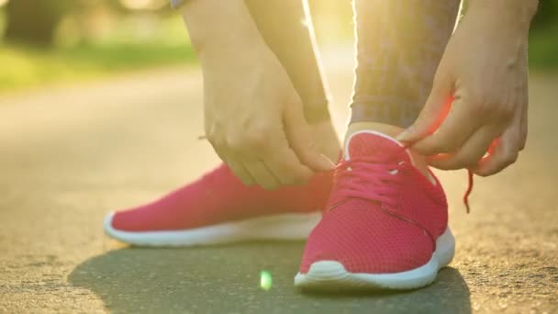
Checking: how far is the white rubber sole at (222, 230) from my camera right now? (in millimeters) Leave out the unit. 1045
Depth of the pink sneaker at (223, 212) from the viewer? (in millimeters) Leave out the unit. 1043
What's the camera's distance to the shoe tongue? (in millimeters) Leave out the unit. 871
